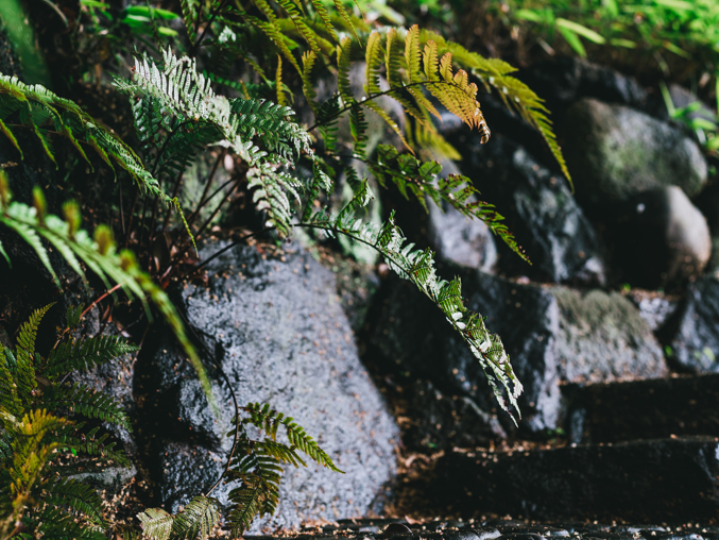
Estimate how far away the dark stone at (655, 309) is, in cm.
323.6
